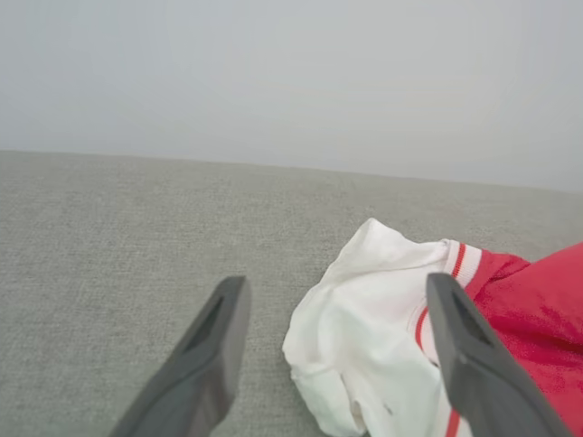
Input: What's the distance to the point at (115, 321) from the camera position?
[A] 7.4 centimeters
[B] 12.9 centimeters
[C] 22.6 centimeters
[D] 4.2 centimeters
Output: C
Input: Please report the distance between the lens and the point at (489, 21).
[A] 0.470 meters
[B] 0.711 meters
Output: A
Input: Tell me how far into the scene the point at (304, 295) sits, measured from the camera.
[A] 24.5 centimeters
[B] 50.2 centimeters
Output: A
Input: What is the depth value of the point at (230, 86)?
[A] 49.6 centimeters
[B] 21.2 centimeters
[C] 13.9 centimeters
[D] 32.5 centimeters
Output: A
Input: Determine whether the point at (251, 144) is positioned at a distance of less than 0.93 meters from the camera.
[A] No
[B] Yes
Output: B
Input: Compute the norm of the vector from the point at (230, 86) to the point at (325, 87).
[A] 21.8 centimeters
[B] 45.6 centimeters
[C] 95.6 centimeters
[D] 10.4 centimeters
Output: D
